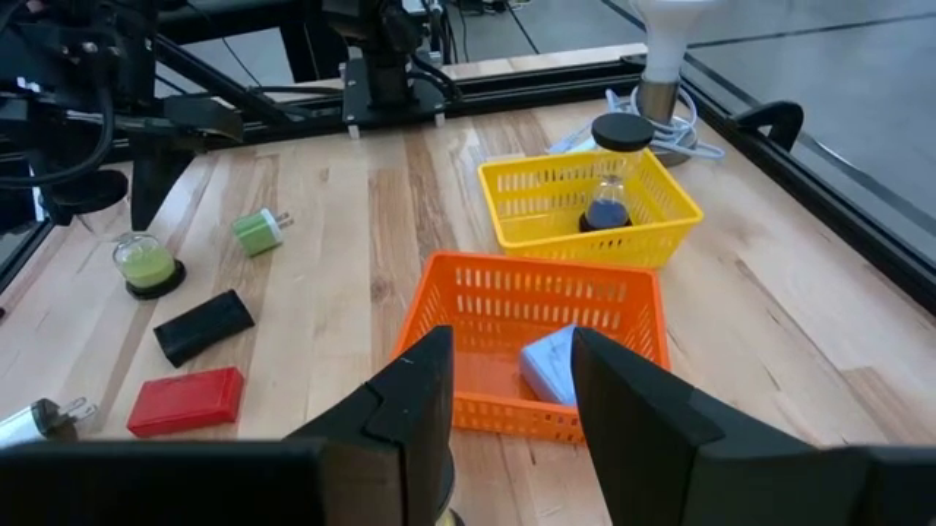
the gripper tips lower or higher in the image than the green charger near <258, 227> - Lower.
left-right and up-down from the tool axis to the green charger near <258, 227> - 19.7 centimetres left; 5.9 centimetres down.
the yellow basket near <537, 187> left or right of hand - Right.
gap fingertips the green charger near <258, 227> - 37.2 centimetres.
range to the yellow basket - 43.2 centimetres.
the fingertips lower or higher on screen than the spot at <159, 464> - Higher.
